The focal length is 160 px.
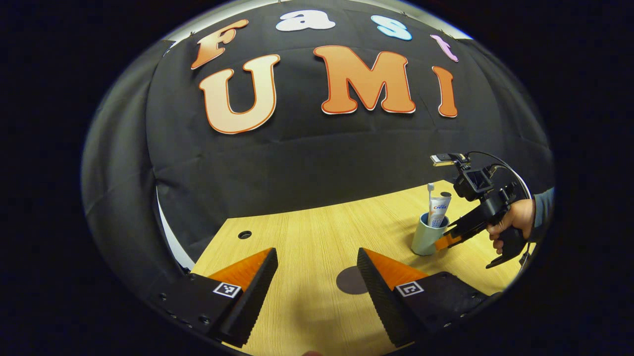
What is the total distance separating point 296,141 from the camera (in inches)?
22.05

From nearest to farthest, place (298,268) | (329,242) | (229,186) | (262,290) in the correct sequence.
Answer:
(262,290) < (298,268) < (329,242) < (229,186)

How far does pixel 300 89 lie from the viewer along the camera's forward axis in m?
0.47

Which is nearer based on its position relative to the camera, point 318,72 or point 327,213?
point 318,72

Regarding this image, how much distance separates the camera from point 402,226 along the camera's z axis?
1.593 ft

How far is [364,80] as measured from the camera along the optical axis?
0.46 metres

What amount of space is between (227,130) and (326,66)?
1.509 feet

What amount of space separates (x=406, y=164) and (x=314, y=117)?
47.7cm

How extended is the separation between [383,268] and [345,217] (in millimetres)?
521

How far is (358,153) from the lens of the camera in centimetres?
60.6

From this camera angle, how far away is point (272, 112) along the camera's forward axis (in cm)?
50.3

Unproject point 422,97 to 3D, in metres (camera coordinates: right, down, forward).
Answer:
(0.476, -0.428, 0.500)

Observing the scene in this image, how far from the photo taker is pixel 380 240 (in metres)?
0.44

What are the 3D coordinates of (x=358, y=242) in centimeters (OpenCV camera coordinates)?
(13.3, 22.1, 45.5)

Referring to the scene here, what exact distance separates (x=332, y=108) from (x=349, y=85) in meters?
0.12

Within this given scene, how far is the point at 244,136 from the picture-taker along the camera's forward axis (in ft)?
1.73

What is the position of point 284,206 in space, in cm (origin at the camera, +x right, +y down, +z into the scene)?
(-14.3, 13.1, 67.4)

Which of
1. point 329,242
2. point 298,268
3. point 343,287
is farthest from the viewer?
point 329,242

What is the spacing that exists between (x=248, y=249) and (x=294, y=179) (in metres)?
0.35

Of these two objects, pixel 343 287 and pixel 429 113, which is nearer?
pixel 343 287

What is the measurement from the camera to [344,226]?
21.70 inches

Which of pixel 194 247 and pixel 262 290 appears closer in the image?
pixel 262 290

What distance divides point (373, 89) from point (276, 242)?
728mm
